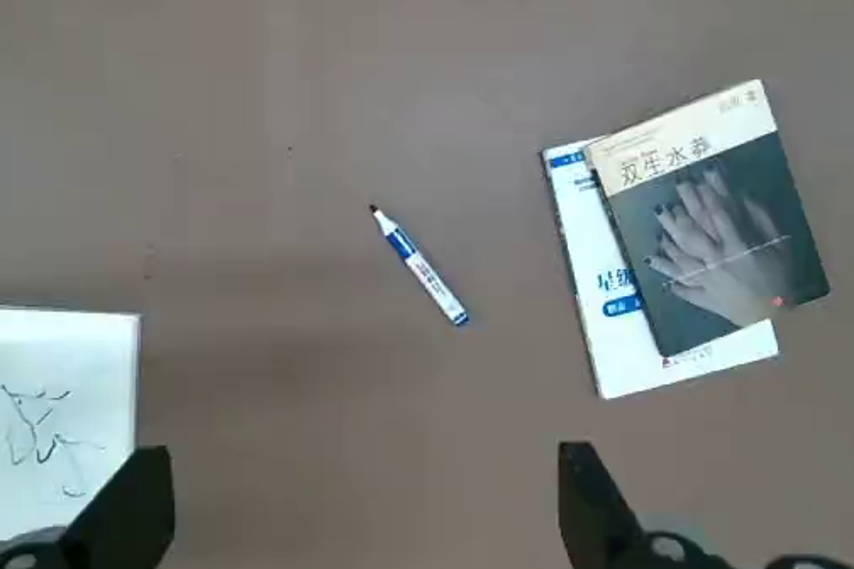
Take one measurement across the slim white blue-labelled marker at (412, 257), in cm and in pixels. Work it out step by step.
Physical size ≈ 13.7 cm
Edge pixels: (372, 205), (464, 324)
Apparent size = √((464 - 372)² + (324 - 205)²) = 150 px
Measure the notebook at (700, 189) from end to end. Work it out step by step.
Physical size ≈ 21.1 cm
Edge pixels: (673, 112), (750, 327)
Apparent size = √((750 - 673)² + (327 - 112)²) = 228 px
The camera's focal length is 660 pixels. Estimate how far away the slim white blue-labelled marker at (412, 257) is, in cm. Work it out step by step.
Depth = focal length × physical size / apparent size = 660 × 13.7 / 150 = 60.3 cm
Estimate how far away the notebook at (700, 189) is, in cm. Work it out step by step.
Depth = focal length × physical size / apparent size = 660 × 21.1 / 228 = 61.1 cm
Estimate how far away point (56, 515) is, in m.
0.588
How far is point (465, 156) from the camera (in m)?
0.602
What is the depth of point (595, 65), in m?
0.603
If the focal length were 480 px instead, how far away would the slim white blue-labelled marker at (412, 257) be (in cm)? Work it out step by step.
Depth = focal length × physical size / apparent size = 480 × 13.7 / 150 = 43.8 cm
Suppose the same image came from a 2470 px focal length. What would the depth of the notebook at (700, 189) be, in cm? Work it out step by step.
Depth = focal length × physical size / apparent size = 2470 × 21.1 / 228 = 228.6 cm
